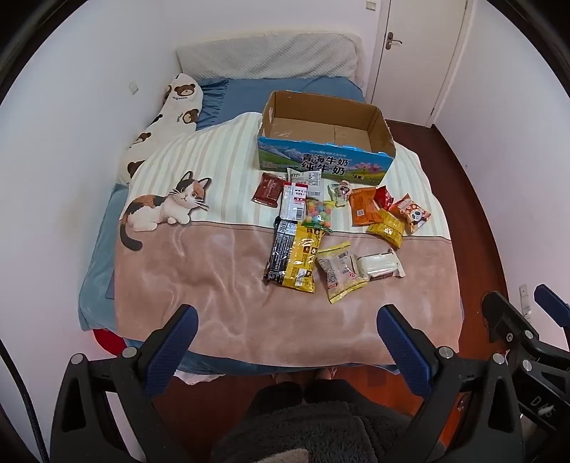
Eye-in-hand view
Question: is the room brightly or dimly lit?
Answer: brightly and evenly lit

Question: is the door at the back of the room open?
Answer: no, the door is closed.

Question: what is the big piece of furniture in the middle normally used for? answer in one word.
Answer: sleeping

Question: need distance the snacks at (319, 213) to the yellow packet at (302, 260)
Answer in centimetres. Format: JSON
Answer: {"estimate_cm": 12.5}

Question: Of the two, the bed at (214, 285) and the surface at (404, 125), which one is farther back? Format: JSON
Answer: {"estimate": "surface at (404, 125)"}

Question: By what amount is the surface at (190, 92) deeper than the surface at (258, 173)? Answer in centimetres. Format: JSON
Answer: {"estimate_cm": 68.0}

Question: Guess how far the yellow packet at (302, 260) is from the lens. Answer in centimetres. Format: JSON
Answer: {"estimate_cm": 47.2}

